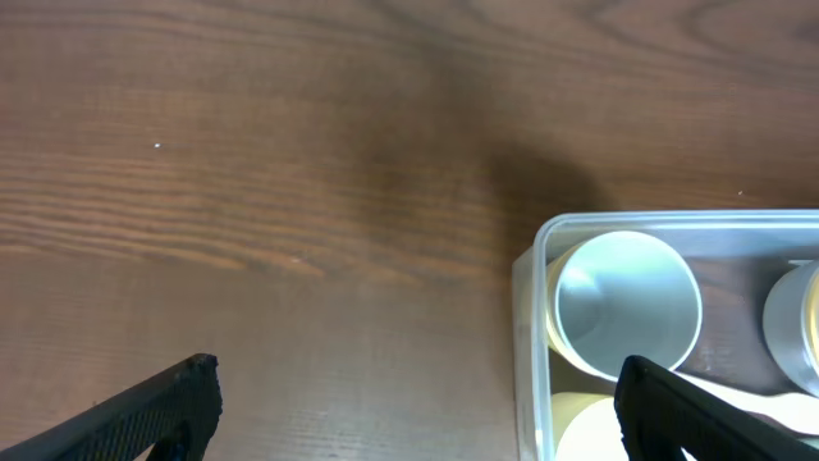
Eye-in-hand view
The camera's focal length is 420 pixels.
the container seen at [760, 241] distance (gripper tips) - 301 mm
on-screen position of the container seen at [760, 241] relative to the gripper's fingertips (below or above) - above
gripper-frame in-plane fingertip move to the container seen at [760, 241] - right: 236 mm, then down: 54 mm
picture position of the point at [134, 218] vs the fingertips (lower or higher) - higher
